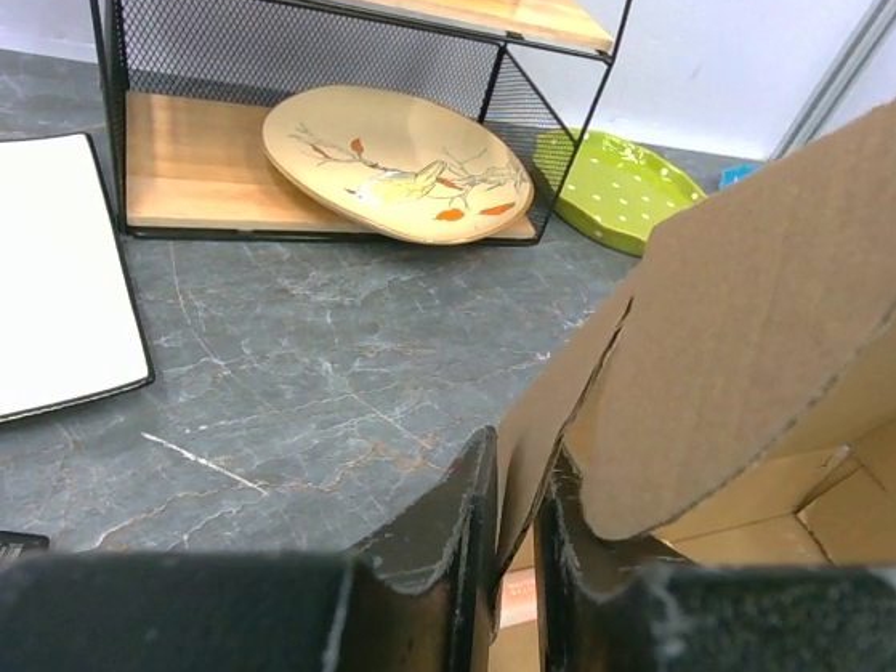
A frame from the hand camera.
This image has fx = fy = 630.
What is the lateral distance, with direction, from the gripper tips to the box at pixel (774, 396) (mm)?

Right 30 millimetres.

